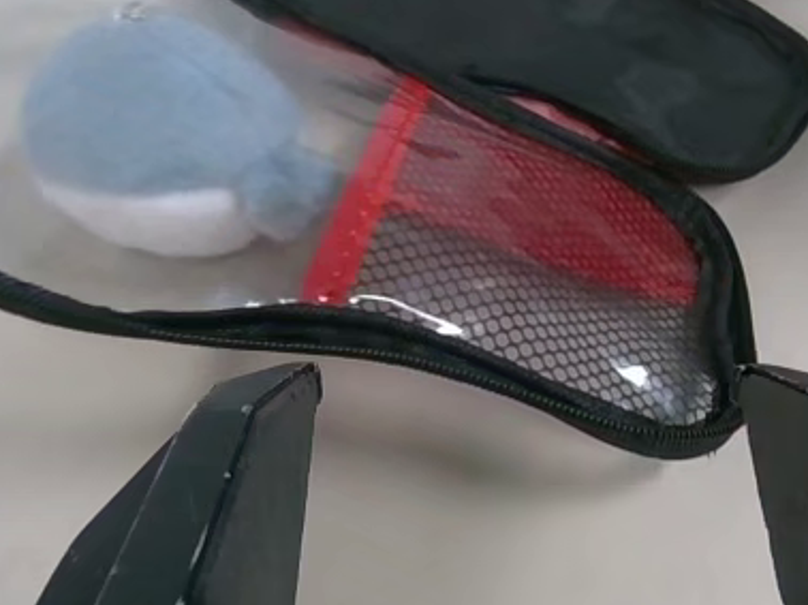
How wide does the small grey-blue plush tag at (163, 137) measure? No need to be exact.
About 8 cm
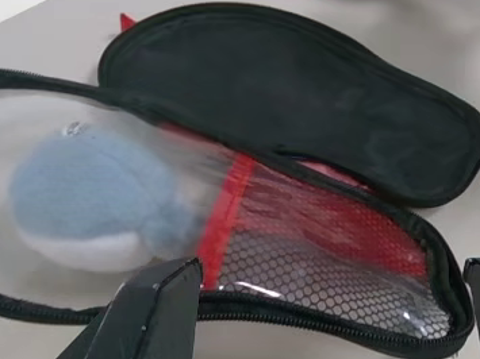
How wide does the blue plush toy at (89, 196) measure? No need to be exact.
About 8 cm
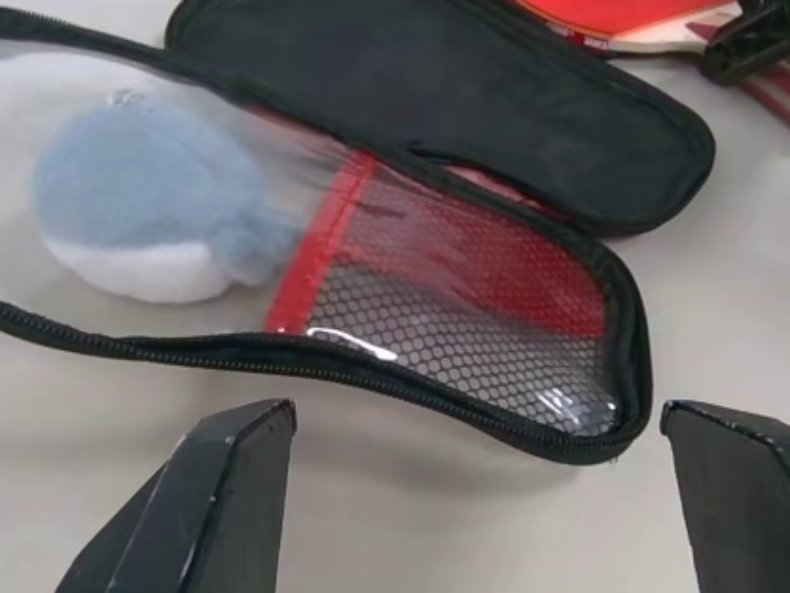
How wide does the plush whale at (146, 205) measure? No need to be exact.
About 8 cm
